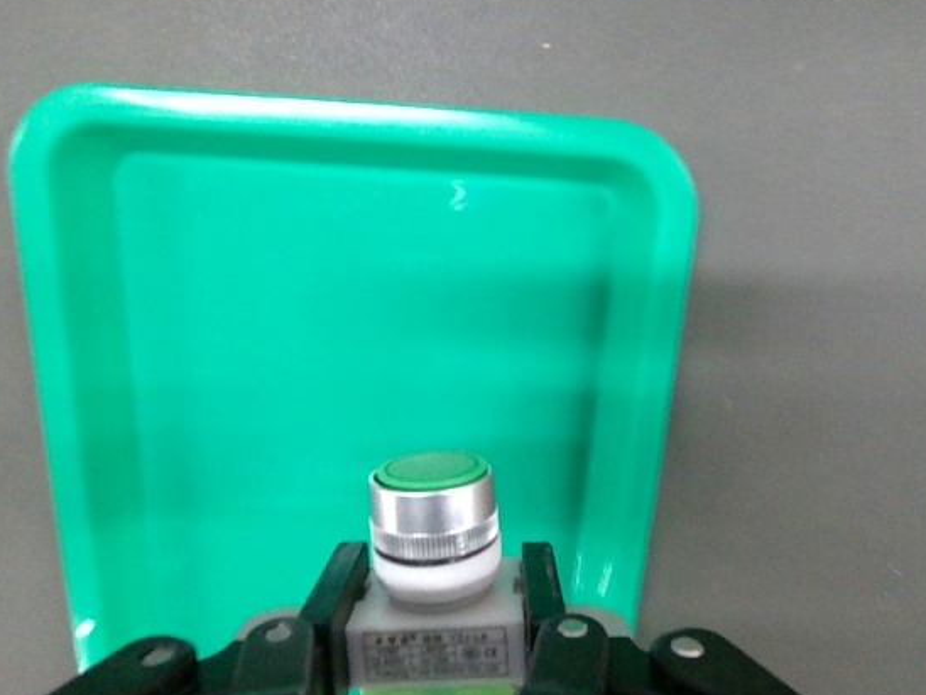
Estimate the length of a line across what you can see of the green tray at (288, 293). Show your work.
Actual size ≈ 26.5 cm
Edges: (38, 378), (679, 327)
Size in pixels = √((679 − 38)² + (378 − 327)²) = 643 px
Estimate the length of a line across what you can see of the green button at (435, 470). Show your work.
Actual size ≈ 2.5 cm
Edges: (375, 476), (488, 466)
Size in pixels = √((488 − 375)² + (476 − 466)²) = 113 px
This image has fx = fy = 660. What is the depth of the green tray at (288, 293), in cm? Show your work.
Depth = focal length × actual size ÷ size in pixels = 660 × 26.5 ÷ 643 = 27.2 cm
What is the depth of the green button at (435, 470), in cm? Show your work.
Depth = focal length × actual size ÷ size in pixels = 660 × 2.5 ÷ 113 = 14.6 cm
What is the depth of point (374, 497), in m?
0.140
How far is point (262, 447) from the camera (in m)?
0.310
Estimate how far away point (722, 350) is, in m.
0.299
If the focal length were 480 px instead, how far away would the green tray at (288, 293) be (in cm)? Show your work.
Depth = focal length × actual size ÷ size in pixels = 480 × 26.5 ÷ 643 = 19.8 cm
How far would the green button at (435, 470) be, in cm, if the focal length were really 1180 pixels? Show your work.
Depth = focal length × actual size ÷ size in pixels = 1180 × 2.5 ÷ 113 = 26.1 cm
